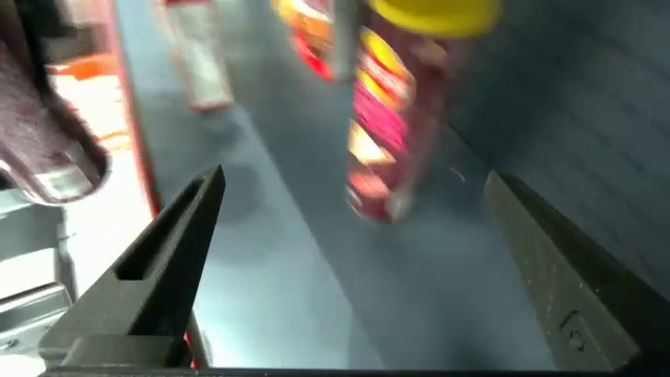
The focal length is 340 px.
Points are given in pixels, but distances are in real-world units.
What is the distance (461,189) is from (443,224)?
0.052 meters

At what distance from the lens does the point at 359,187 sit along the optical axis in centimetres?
32.7

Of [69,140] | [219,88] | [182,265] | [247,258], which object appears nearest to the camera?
[182,265]

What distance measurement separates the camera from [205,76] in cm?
41.2

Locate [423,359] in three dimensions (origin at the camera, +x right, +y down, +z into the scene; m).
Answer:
(0.074, 0.140, 0.277)

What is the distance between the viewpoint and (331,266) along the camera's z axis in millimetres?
320

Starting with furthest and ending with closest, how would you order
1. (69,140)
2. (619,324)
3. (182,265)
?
(69,140) > (182,265) > (619,324)

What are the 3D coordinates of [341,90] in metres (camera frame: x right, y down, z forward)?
(0.012, -0.129, 0.456)

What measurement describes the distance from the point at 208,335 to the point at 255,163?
0.183m

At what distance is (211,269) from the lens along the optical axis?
0.312m

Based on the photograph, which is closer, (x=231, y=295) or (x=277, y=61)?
(x=231, y=295)

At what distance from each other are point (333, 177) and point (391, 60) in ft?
0.600

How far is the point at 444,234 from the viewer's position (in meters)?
0.347

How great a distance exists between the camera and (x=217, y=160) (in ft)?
1.261

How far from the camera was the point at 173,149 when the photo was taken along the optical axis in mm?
392

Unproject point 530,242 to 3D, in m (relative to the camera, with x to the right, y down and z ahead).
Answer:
(0.055, 0.015, 0.095)

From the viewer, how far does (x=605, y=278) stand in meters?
0.075

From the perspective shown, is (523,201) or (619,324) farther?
(523,201)

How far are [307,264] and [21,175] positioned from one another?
22.6cm

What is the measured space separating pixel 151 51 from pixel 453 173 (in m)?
0.452

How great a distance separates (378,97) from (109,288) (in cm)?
20.6

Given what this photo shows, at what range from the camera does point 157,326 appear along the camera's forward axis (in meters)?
0.072

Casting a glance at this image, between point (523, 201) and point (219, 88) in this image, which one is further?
point (219, 88)
